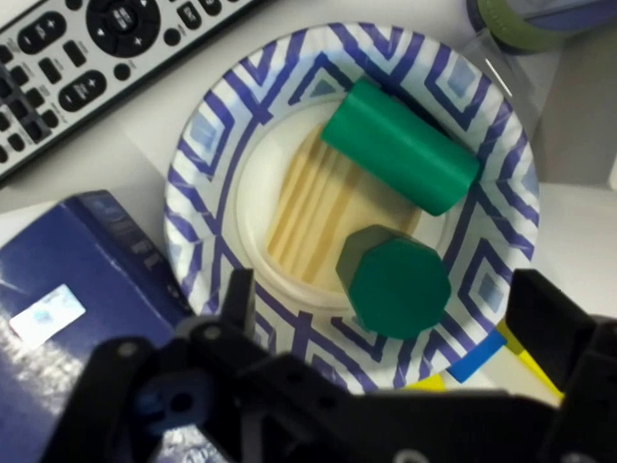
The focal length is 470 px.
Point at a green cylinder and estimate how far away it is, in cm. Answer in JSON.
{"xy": [376, 132], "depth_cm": 18.8}
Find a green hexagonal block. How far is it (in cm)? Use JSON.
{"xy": [391, 271], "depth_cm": 17.6}
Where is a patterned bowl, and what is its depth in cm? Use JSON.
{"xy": [296, 76], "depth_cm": 19.0}
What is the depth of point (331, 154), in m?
0.21
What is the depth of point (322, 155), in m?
0.21
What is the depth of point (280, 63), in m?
0.18
